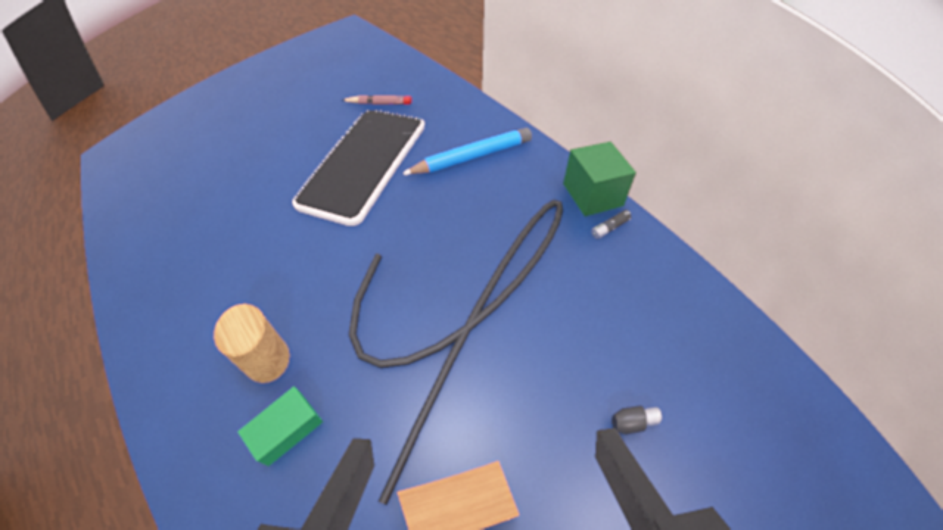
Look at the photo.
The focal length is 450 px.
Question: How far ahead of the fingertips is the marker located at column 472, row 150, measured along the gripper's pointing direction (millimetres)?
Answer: approx. 290 millimetres

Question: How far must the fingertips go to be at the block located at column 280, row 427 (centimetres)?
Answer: approx. 17.9 centimetres

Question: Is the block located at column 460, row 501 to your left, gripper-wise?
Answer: yep

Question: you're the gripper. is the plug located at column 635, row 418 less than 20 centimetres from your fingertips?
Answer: yep

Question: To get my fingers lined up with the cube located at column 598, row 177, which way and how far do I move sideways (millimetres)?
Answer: 104 millimetres right

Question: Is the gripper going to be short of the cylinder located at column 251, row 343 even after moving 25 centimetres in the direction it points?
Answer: nope

